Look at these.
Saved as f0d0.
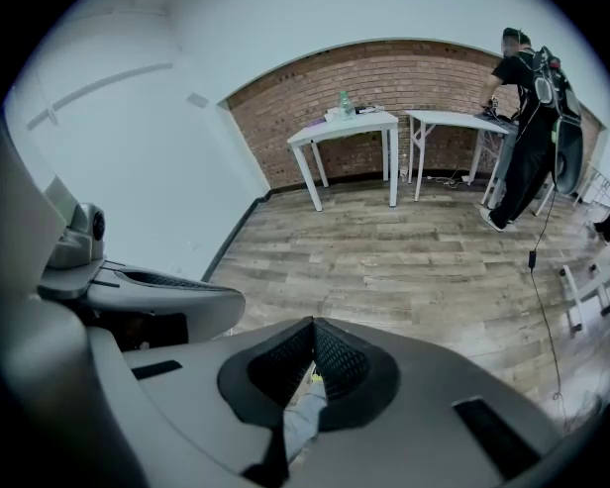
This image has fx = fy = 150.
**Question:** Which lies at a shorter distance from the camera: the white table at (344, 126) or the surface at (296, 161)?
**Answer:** white table at (344, 126)

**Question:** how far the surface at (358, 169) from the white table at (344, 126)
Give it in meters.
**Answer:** 0.83

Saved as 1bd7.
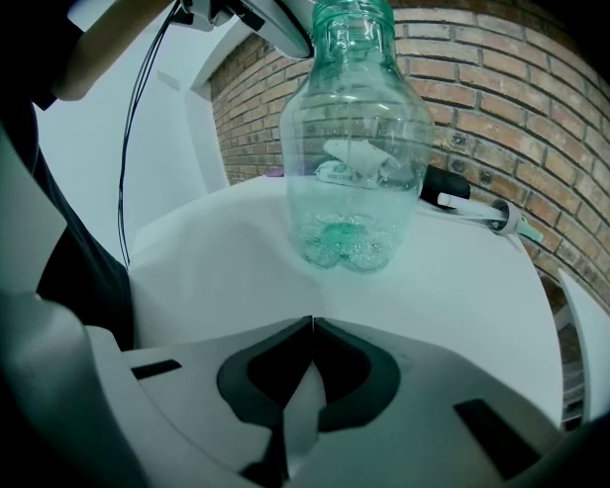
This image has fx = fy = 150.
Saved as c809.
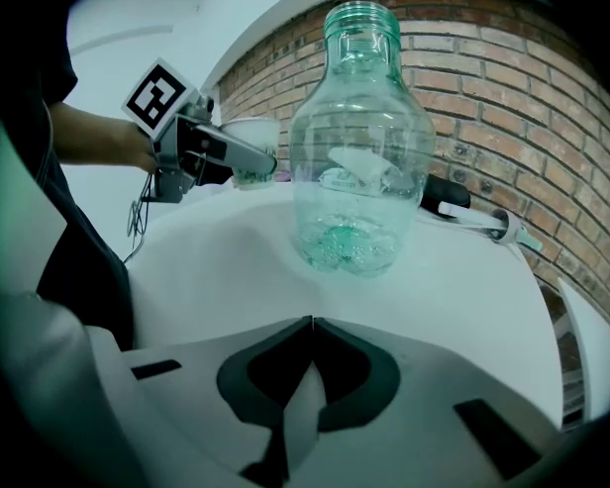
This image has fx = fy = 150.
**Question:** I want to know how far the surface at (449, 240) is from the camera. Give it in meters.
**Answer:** 0.18

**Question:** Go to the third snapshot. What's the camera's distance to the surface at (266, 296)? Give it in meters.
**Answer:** 0.13

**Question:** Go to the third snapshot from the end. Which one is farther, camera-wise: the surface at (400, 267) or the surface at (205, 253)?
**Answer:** surface at (205, 253)

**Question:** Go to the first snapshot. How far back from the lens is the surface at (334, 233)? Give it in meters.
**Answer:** 1.26

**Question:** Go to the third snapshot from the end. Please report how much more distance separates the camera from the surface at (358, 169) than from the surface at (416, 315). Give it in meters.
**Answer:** 0.93

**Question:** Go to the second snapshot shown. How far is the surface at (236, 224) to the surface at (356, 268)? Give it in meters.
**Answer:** 0.21

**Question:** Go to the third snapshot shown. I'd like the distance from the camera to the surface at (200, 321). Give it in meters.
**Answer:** 0.11

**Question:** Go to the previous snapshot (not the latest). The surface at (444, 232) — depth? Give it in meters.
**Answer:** 0.17

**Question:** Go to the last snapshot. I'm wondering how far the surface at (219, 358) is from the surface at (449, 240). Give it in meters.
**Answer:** 0.33

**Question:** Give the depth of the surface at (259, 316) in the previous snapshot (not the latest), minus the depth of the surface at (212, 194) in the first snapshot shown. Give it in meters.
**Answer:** -1.35

